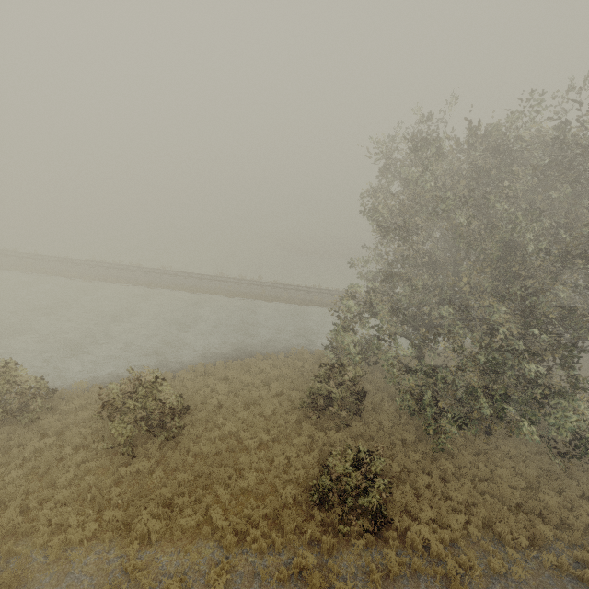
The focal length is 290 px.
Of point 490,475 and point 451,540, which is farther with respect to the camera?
point 490,475

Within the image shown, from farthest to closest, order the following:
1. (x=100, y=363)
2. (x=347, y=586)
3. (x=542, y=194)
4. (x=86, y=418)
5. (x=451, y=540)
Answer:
(x=100, y=363) → (x=86, y=418) → (x=542, y=194) → (x=451, y=540) → (x=347, y=586)

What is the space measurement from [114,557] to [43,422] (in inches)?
261

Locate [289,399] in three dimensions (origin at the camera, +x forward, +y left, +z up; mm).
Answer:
(16547, 284, -5921)

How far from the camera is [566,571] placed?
986cm

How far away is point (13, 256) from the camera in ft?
103

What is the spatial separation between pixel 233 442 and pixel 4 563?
720 cm

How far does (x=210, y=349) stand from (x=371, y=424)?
11.8 metres

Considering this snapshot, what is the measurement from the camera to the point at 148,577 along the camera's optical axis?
8094mm

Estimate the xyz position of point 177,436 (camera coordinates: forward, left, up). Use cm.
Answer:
(1301, 518, -628)

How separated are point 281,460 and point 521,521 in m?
9.49

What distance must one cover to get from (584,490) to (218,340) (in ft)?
70.6

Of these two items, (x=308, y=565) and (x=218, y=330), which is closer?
(x=308, y=565)

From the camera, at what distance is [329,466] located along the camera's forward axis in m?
10.5

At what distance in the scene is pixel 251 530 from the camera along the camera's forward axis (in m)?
9.44

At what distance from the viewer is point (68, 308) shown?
23953mm

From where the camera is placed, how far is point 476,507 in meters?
11.3

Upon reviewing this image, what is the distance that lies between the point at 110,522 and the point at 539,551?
14557 millimetres

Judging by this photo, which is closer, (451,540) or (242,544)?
(242,544)

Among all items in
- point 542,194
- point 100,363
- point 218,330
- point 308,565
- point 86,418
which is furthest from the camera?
point 218,330

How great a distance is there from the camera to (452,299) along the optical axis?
15.0 m

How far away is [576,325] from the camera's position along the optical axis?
33.9 ft

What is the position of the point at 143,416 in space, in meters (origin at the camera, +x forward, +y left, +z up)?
(11.73, 6.03, -4.86)
